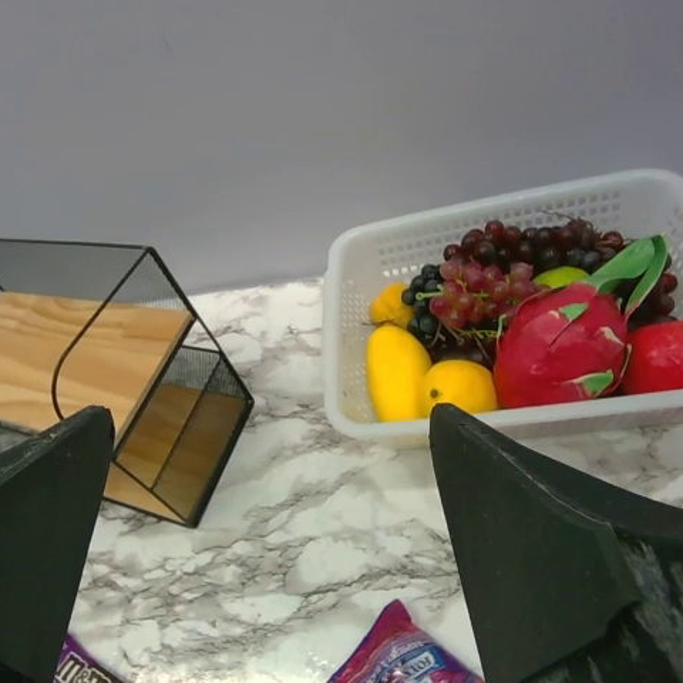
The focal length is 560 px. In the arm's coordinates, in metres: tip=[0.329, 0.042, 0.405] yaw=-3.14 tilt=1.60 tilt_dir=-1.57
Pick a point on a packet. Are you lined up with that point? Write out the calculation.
Packet: at (396, 653)
Where the gripper would land if lowered vertically: below the picture
Gap right in the picture ≈ -0.028 m
Gap up in the picture ≈ 0.021 m
Picture right, in the arm's axes = (cos(yaw), sin(yaw)) = (cos(-3.14), sin(-3.14)) = (-1.000, -0.002)
Picture up, in the arm's axes = (-sin(yaw), cos(yaw)) = (0.002, -1.000)
Move = gap right × picture right + gap up × picture up = -0.028 × (-1.000, -0.002) + 0.021 × (0.002, -1.000) = (0.028, -0.021) m
New position = tip + move = (0.329, 0.042) + (0.028, -0.021) = (0.357, 0.021) m
Distance to move = √(0.028² + (-0.021)²) = 0.035 m
Lined up (within 0.02 m)? 0.035 ≥ 0.02, so no
